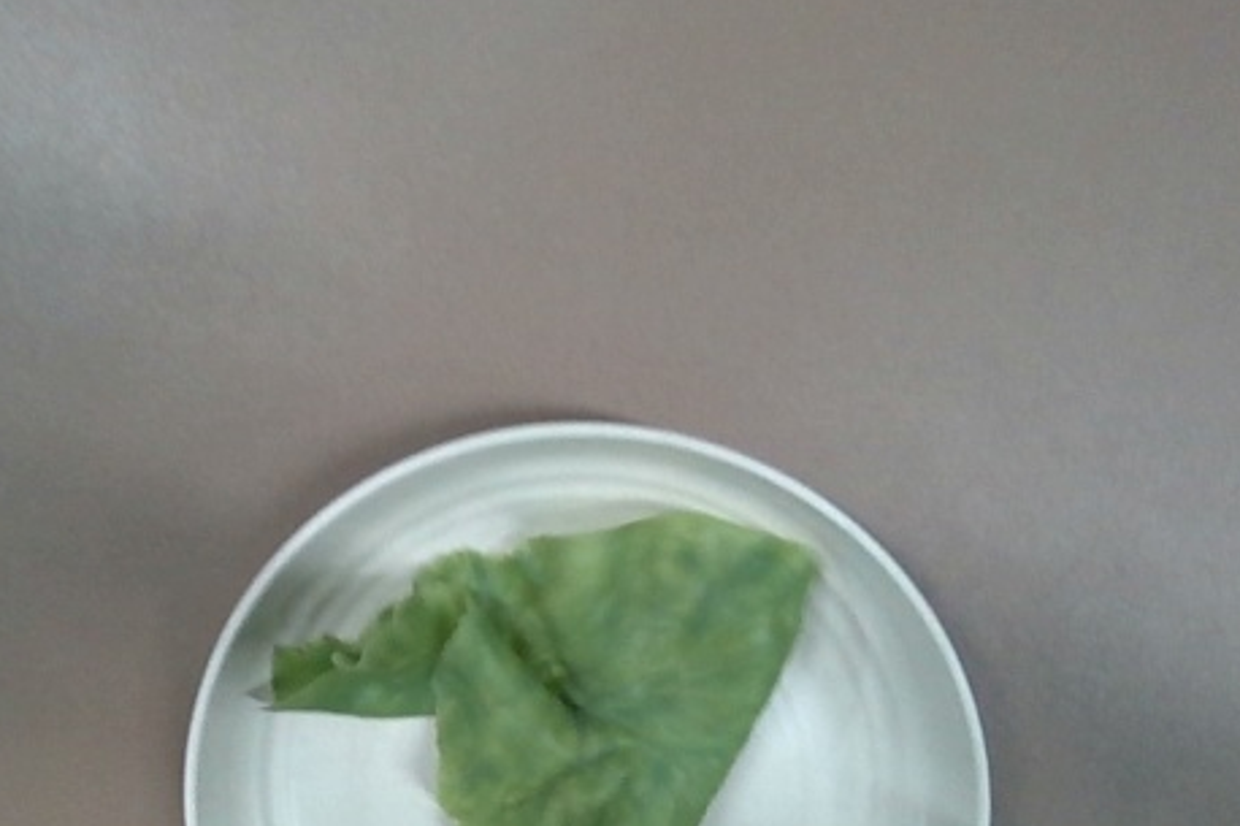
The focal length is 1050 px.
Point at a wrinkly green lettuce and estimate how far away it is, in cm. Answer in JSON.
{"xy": [594, 672], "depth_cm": 25.6}
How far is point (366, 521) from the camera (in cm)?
25.7
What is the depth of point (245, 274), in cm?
27.0
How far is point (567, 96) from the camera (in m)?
0.258
